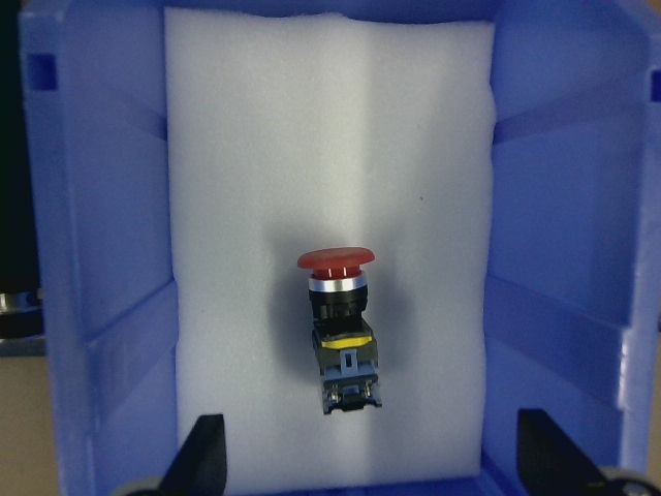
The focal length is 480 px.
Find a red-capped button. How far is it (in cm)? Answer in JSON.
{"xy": [332, 262], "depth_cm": 23.4}
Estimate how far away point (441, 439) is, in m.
0.286
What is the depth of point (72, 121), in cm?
14.8
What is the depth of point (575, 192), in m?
0.202
